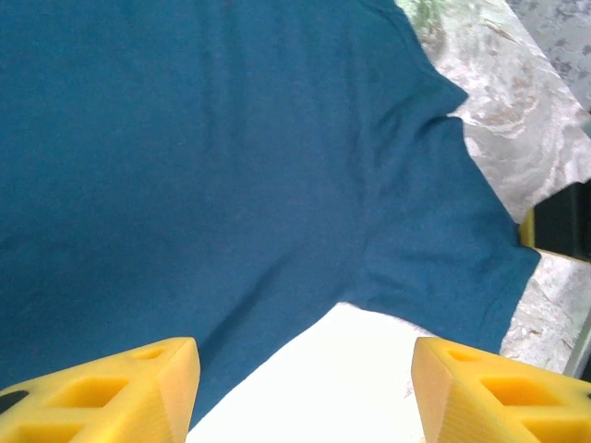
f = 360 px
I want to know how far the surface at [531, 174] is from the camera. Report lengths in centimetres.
37cm.
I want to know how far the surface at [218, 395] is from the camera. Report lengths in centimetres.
19cm.
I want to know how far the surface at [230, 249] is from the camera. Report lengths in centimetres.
22cm.
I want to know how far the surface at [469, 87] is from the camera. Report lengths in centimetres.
36cm.
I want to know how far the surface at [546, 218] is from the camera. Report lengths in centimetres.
29cm.
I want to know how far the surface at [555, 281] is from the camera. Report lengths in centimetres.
34cm.
